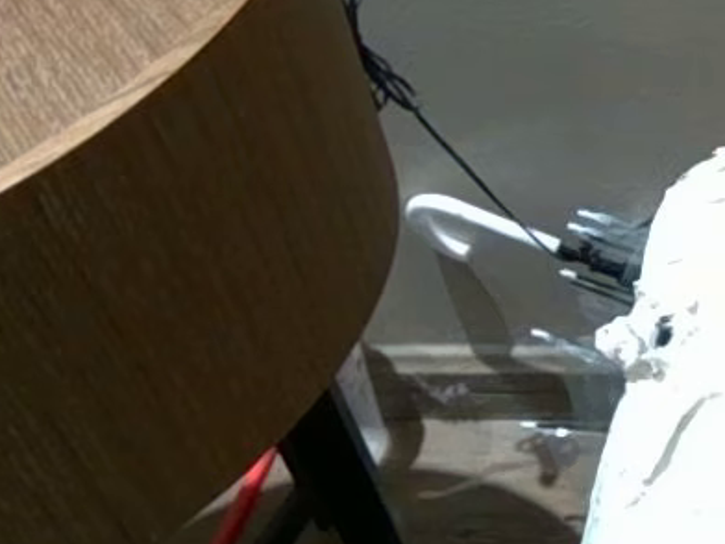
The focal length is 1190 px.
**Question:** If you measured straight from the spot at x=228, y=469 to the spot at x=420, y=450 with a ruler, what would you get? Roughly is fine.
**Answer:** Close to 58 centimeters.

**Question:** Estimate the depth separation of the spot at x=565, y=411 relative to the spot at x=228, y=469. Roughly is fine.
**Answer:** 55 centimeters more distance.

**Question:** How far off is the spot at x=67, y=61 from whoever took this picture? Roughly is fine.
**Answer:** Around 44 centimeters.

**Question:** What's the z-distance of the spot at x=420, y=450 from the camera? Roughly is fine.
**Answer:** Its depth is about 104 centimeters.

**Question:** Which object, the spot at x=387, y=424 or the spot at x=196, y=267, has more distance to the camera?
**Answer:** The spot at x=387, y=424.

